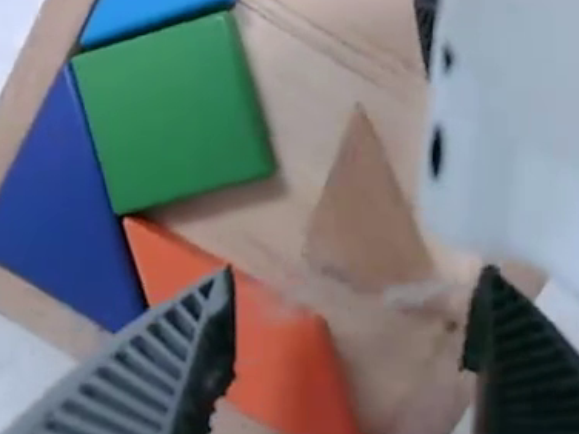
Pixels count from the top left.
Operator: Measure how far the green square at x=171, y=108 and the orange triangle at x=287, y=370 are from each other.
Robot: Roughly 2.5 in.
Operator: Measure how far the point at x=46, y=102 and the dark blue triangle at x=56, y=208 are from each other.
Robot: Roughly 1.0 in.
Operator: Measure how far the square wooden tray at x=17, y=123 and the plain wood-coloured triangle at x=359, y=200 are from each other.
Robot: Roughly 3.2 in.
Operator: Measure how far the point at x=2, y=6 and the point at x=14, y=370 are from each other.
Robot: Roughly 3.6 in.
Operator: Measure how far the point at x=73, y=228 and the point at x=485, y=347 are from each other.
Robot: Roughly 4.0 in.
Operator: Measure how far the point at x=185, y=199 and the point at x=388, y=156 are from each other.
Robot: Roughly 1.9 in.
